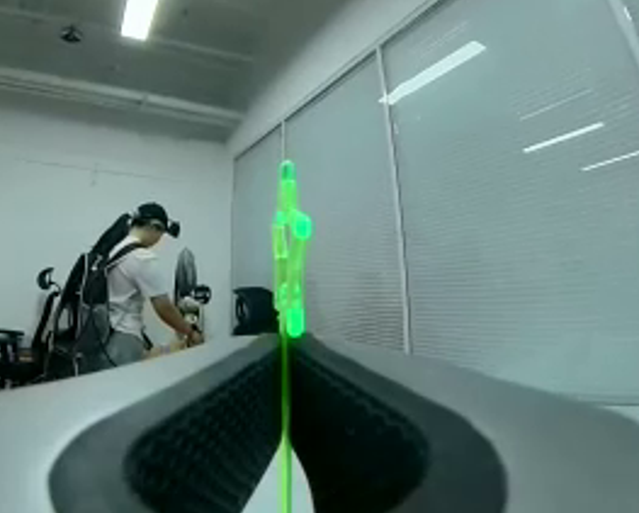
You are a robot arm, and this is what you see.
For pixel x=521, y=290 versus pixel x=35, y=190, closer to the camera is pixel x=521, y=290.
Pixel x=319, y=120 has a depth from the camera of 2.4 m.
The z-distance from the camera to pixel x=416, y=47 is 1.6 m.
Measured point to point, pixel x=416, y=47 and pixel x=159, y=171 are 2.9 m apart.
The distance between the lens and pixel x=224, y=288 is 3.7 m.
